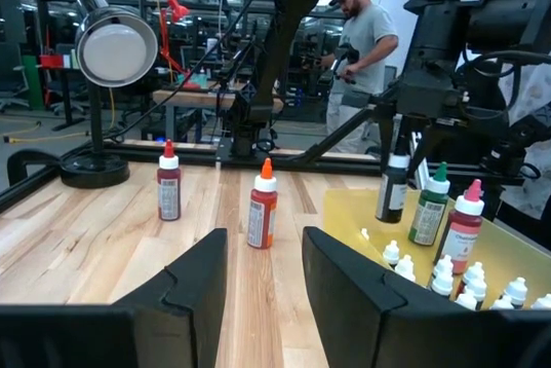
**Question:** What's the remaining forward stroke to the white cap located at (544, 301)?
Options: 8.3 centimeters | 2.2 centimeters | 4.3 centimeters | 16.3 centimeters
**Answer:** 16.3 centimeters

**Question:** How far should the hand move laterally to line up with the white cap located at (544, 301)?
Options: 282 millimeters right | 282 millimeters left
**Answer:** 282 millimeters right

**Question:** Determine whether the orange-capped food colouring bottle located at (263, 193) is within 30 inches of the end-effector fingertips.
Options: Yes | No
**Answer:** Yes

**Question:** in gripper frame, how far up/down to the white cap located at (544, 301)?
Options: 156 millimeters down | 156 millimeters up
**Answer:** 156 millimeters down

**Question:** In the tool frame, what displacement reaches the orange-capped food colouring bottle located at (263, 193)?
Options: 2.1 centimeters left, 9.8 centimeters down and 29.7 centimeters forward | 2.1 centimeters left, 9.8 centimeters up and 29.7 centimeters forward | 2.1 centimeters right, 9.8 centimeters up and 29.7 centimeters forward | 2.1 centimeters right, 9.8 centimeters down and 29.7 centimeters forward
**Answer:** 2.1 centimeters right, 9.8 centimeters down and 29.7 centimeters forward

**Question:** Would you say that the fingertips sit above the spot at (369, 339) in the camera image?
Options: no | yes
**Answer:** yes

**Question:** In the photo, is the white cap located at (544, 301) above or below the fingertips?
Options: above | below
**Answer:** below

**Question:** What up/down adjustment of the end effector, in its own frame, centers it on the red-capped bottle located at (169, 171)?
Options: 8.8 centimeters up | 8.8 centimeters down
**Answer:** 8.8 centimeters down

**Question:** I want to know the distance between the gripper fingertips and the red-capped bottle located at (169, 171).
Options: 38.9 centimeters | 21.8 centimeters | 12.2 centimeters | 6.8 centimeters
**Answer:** 38.9 centimeters

